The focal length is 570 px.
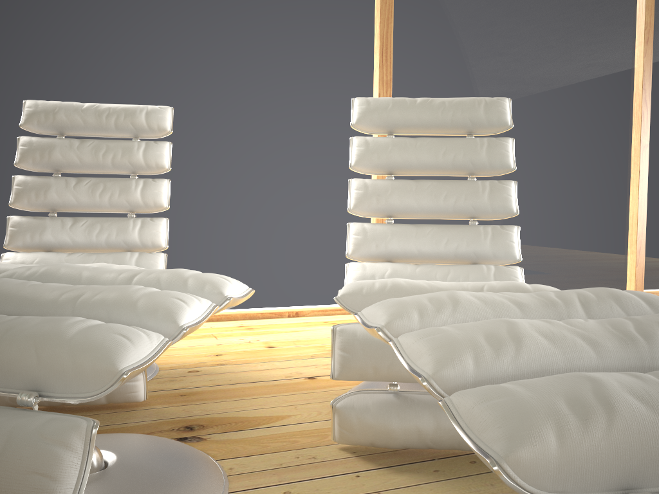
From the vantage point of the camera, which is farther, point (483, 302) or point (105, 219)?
point (105, 219)

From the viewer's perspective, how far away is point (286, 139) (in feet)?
9.52

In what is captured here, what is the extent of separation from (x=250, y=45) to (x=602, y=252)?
2.53 m

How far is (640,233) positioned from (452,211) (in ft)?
8.10

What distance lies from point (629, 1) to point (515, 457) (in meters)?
3.97

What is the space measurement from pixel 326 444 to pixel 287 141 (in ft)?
6.00

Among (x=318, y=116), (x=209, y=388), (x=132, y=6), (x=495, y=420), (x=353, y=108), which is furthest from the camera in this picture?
(x=318, y=116)

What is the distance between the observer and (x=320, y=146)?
2.97 meters

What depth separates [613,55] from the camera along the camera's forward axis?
3629mm

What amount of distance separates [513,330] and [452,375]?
111mm

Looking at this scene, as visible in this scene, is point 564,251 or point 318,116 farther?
point 564,251

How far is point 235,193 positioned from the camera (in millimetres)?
2823

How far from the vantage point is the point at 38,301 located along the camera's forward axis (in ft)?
3.24

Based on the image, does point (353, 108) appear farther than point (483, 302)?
Yes

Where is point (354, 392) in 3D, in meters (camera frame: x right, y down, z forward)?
(0.06, 0.38, 1.32)

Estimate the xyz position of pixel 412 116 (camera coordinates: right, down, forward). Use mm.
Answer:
(292, -396, 1995)

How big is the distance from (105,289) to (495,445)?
0.73 m

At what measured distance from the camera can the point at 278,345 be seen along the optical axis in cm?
233

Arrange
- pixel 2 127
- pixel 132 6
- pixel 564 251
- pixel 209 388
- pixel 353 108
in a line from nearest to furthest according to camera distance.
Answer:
pixel 209 388, pixel 353 108, pixel 2 127, pixel 132 6, pixel 564 251

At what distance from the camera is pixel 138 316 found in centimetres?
93

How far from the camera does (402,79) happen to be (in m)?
3.12

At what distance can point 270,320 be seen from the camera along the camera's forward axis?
2838 mm

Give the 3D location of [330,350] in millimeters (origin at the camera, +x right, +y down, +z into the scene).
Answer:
(4, 479, 2270)
